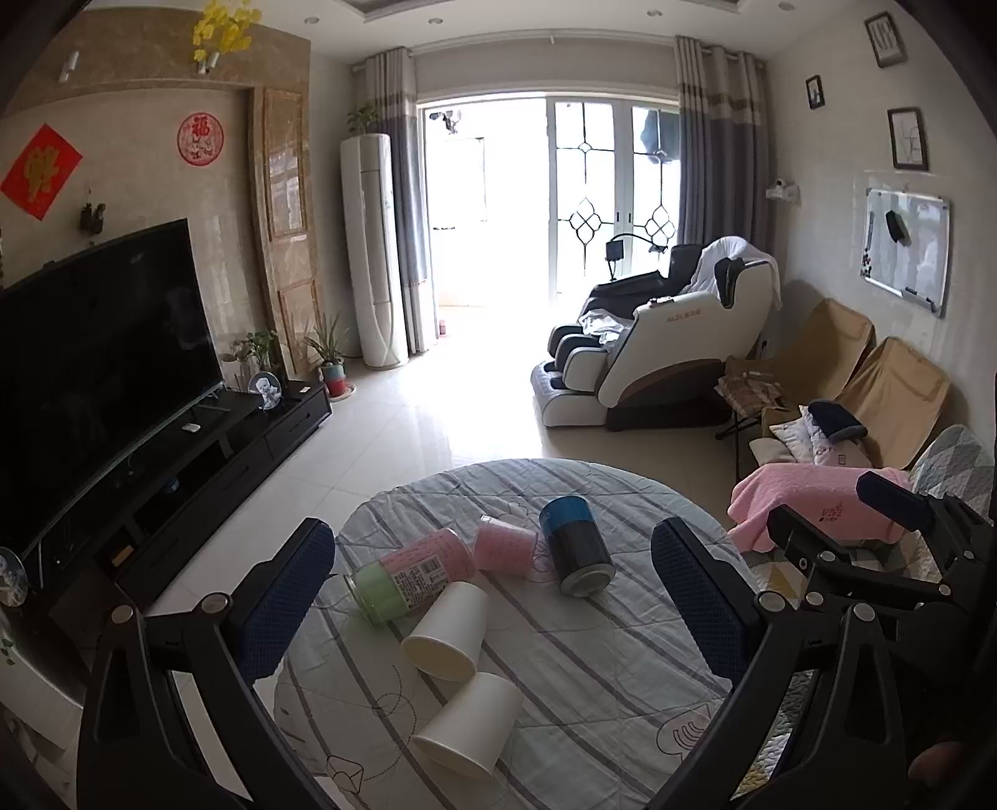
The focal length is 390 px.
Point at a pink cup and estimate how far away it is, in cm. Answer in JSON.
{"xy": [503, 546], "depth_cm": 39.8}
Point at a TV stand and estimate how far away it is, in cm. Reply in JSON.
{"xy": [233, 448], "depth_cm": 145.7}
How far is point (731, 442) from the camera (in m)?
1.766
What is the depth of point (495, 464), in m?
0.606
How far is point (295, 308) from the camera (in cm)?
206.9
